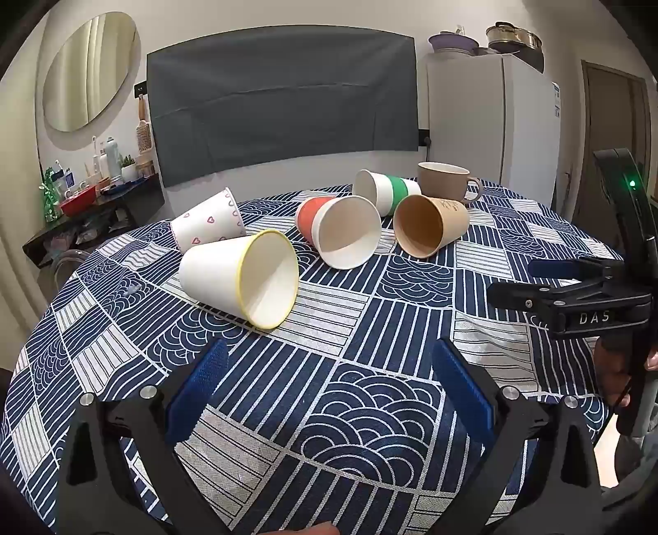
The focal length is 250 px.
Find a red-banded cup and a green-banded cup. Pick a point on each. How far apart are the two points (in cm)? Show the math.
Red-banded cup: pixel (341, 231), depth: about 25.7 cm
Green-banded cup: pixel (387, 191), depth: about 33.2 cm
Difference in the image plane: about 9.5 cm
Depth difference = 33.2 - 25.7 = 7.5 cm
Distance = sqrt(difference in the image plane^2 + depth difference^2) = sqrt(9.5^2 + 7.5^2) = 12.1 cm
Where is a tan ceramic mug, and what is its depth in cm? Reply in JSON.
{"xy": [446, 181], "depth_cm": 38.0}
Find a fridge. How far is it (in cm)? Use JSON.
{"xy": [494, 124], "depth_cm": 67.4}
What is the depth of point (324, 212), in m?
0.226
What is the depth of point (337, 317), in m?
0.203
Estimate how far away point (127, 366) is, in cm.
15.2
